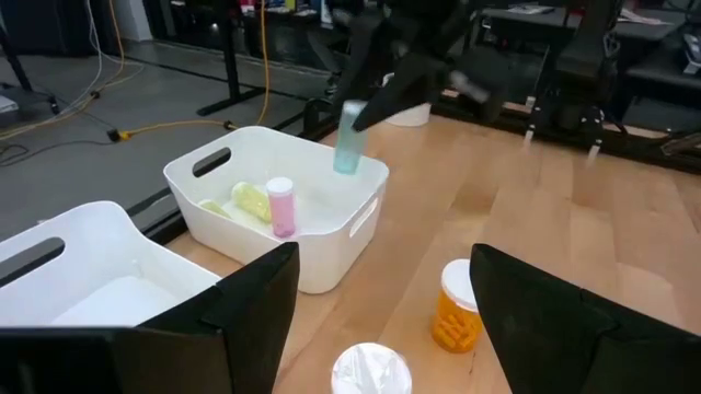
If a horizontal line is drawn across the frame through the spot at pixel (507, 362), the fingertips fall above it.
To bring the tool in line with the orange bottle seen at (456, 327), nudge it right.
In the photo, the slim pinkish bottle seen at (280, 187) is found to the left of the gripper.
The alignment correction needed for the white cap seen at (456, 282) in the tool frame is 6.4 cm right and 8.8 cm down.
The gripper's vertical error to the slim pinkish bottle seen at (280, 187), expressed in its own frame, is 5.0 cm down.
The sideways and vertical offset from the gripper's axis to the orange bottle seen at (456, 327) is 6.7 cm right and 12.5 cm down.
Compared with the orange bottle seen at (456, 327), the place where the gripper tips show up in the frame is higher.
